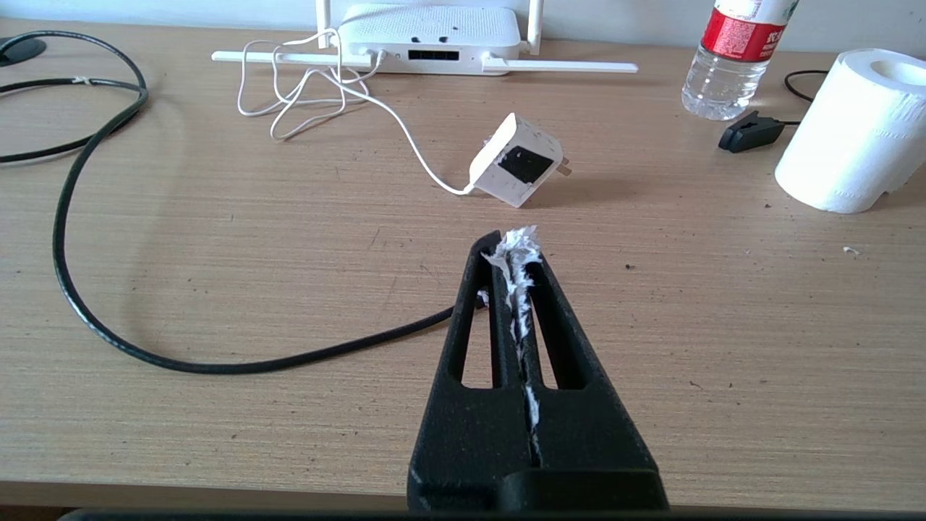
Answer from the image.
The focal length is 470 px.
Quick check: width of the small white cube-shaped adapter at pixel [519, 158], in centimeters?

5.0 cm

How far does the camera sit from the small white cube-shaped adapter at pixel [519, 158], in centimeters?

33.3 cm

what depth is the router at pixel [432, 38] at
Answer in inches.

20.5 in

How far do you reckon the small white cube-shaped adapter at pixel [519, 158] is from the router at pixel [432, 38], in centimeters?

26.7 cm

